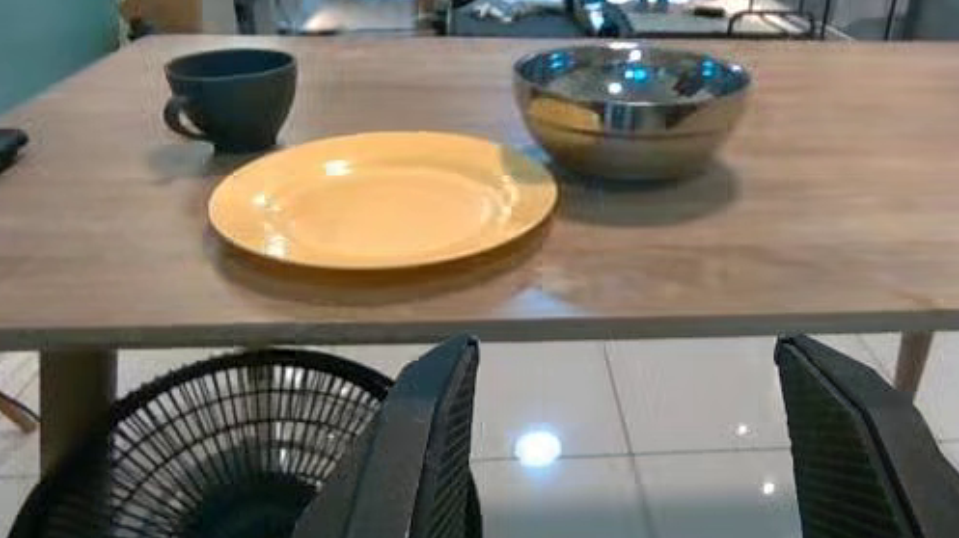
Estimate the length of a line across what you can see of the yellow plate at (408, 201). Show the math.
Actual size ≈ 20.0 cm
Edge pixels: (211, 201), (554, 201)
Apparent size = 554 - 211 = 343 px
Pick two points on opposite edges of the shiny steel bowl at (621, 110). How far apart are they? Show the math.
Actual size ≈ 14.7 cm
Edge pixels: (521, 110), (743, 110)
Apparent size = 743 - 521 = 222 px
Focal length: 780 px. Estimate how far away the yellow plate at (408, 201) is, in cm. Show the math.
Depth = focal length * actual size / apparent size = 780 * 20.0 / 343 = 45.5 cm
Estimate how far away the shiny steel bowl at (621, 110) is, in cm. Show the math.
Depth = focal length * actual size / apparent size = 780 * 14.7 / 222 = 51.6 cm
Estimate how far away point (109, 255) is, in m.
0.424
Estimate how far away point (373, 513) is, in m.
0.072
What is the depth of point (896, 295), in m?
0.406
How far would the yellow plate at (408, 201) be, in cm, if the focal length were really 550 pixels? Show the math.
Depth = focal length * actual size / apparent size = 550 * 20.0 / 343 = 32.1 cm
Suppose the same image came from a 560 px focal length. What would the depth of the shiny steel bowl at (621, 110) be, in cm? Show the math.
Depth = focal length * actual size / apparent size = 560 * 14.7 / 222 = 37.1 cm
